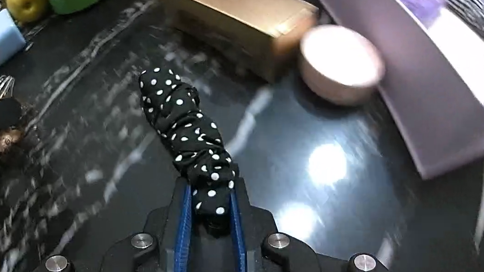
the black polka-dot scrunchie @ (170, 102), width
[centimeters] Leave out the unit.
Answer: 2.6
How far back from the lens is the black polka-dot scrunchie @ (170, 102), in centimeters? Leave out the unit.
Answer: 15.0
